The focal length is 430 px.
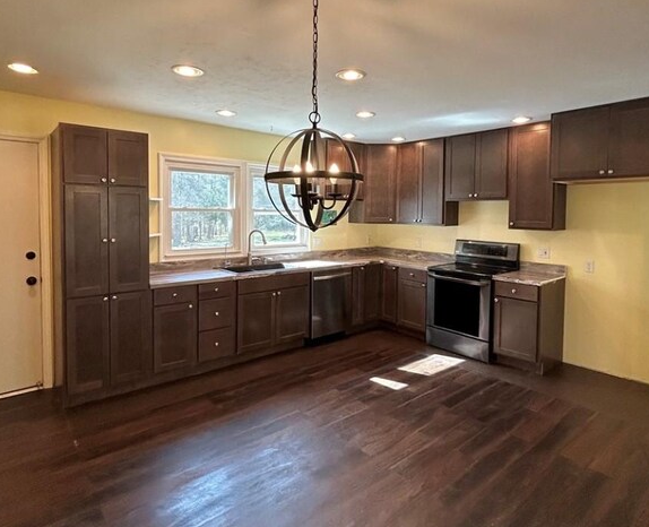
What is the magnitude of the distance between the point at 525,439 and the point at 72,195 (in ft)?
12.5

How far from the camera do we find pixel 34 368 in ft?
12.7

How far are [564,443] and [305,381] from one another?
214 centimetres

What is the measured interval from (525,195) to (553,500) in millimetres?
3010

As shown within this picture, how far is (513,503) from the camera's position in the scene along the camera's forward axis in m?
2.30

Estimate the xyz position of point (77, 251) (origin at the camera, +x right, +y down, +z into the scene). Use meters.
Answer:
(-1.93, -0.09, 3.47)

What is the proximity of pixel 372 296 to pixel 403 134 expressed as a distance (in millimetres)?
2074

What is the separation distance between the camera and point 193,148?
4.61 meters

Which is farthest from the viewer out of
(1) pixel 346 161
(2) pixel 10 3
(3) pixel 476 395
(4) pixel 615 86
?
(1) pixel 346 161

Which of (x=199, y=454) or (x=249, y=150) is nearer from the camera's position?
(x=199, y=454)

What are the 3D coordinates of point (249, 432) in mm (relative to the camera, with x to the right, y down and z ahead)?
(-532, 1201, 3089)

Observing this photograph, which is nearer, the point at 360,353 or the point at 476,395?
the point at 476,395

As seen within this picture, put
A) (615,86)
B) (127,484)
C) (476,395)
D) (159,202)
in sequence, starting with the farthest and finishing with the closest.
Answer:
(159,202) > (476,395) > (615,86) > (127,484)

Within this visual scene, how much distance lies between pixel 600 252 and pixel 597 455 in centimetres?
218

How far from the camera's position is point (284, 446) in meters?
2.91

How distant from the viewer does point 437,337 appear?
504 cm

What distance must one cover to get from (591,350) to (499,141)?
2367 millimetres

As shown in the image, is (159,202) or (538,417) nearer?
(538,417)

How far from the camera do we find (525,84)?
3057mm

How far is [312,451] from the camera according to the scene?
2837 mm

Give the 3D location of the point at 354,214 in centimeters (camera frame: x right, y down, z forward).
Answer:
(42, -68, 606)

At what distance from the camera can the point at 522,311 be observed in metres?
4.20

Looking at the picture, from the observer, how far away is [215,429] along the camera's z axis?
10.3 ft
